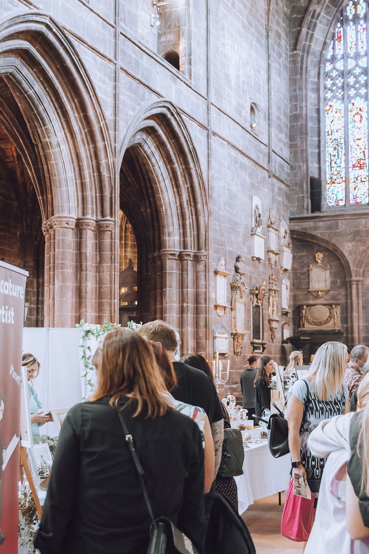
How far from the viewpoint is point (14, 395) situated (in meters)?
3.81

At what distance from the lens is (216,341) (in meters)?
14.4

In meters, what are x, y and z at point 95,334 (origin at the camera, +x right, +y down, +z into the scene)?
(-0.74, 0.48, 6.43)

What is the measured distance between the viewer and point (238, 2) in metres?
16.6

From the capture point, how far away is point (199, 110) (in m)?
14.4

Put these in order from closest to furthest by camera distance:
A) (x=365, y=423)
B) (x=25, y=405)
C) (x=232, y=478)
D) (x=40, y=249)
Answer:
(x=365, y=423) → (x=232, y=478) → (x=25, y=405) → (x=40, y=249)

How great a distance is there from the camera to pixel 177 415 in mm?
2152

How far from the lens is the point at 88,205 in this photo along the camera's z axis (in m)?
11.2

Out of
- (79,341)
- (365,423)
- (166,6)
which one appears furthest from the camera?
(166,6)

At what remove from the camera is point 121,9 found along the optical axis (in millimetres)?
11818

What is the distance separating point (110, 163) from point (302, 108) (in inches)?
381

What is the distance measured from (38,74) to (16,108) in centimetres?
83

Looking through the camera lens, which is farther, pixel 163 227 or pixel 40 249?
pixel 40 249

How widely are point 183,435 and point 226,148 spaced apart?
13733mm

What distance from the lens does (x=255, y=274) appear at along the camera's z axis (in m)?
16.7

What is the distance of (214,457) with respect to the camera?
324 centimetres

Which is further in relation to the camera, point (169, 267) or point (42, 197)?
point (169, 267)

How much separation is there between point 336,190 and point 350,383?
14654mm

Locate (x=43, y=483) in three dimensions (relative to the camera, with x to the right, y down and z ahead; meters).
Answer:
(-0.88, 1.29, 4.76)

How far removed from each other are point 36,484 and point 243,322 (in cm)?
1140

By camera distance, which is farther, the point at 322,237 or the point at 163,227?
the point at 322,237

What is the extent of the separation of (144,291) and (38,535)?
12278mm

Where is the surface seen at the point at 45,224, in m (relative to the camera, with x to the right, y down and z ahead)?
(-1.98, -0.73, 11.22)
